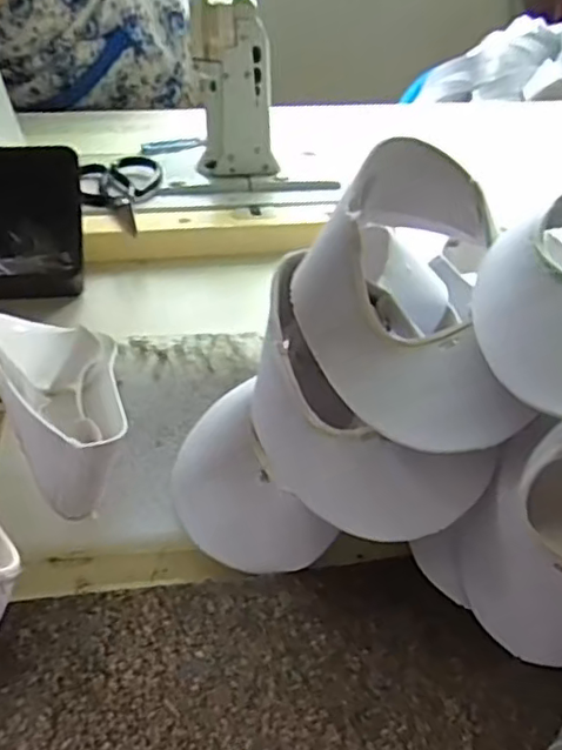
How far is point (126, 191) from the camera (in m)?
0.72
